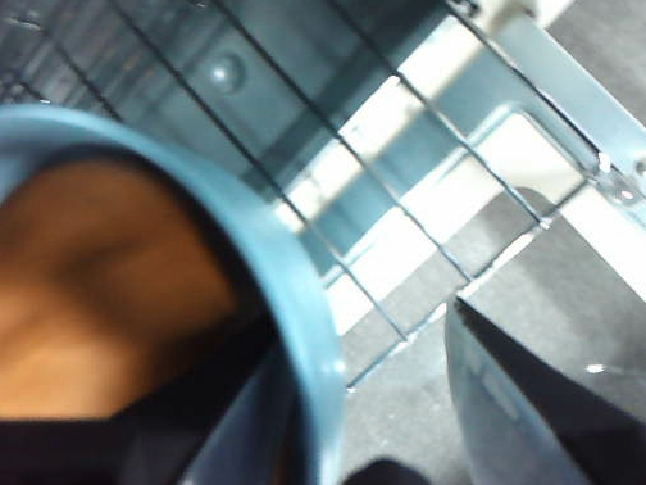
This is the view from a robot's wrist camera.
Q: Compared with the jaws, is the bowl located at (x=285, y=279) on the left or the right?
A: Left
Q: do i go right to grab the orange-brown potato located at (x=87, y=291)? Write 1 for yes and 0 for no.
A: 0
